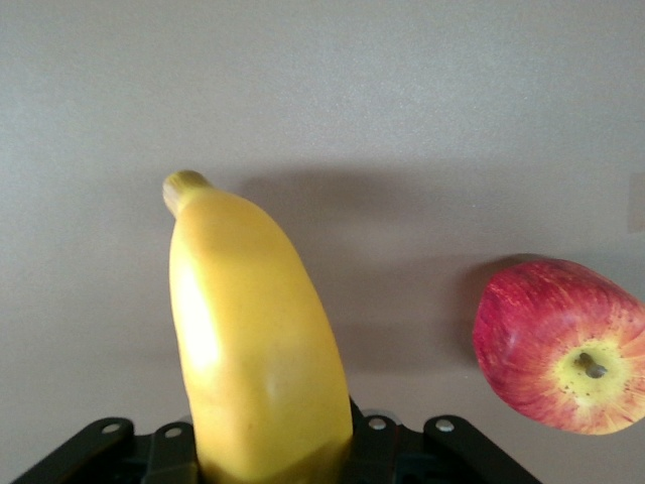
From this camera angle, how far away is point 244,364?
0.085 meters

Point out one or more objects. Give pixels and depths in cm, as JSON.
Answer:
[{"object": "apple", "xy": [564, 343], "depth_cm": 14.3}, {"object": "banana", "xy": [251, 333], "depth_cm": 8.8}]

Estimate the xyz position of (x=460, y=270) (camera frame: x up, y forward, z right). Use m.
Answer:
(-0.012, 0.198, 0.068)

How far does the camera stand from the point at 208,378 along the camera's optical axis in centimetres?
8.7

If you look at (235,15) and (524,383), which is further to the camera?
(235,15)

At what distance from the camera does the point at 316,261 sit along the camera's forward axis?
0.202m

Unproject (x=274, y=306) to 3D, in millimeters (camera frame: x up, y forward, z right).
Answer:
(-14, 93, -12)

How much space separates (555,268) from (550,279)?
0.44 inches

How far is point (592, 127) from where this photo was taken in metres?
0.177

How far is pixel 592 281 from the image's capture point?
5.91 inches

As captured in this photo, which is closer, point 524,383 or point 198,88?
point 524,383

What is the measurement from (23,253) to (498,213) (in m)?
0.253

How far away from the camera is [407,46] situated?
17.4 centimetres

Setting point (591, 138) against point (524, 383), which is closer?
point (524, 383)

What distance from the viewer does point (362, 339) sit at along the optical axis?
21.2 centimetres

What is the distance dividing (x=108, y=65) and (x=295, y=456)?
0.193 m

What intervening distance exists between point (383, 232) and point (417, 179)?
0.030 m

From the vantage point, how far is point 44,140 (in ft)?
0.647
